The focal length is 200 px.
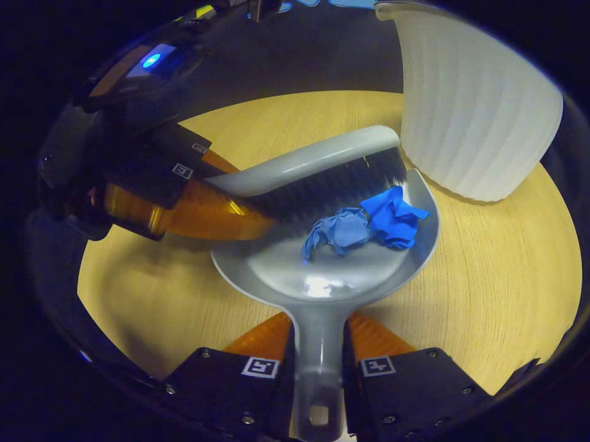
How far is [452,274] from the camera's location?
121 mm

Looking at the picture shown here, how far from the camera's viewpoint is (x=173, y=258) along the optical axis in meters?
0.21

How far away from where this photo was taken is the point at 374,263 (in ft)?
0.47

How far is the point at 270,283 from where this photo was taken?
0.500ft

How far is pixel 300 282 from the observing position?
14.8cm

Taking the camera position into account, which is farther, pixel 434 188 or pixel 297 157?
pixel 434 188

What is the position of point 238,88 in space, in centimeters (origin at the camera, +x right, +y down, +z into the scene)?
(-17.2, -41.0, 40.7)

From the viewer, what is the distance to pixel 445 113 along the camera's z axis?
0.297ft

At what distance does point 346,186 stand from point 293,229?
0.06m

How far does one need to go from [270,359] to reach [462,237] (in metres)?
0.19

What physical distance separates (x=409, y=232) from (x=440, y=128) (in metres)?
0.10

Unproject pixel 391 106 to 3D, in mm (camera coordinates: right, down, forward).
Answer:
(180, -261, 290)

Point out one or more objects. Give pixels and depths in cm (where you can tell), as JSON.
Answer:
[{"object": "grey dustpan", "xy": [325, 276], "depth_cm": 14.6}, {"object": "bin", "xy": [472, 110]}]

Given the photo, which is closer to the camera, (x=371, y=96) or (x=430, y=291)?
(x=430, y=291)

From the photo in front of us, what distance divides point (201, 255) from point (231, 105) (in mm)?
507

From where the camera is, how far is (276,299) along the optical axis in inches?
5.23

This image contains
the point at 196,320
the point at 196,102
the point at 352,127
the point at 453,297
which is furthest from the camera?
the point at 196,102

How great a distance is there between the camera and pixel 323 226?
0.16 meters
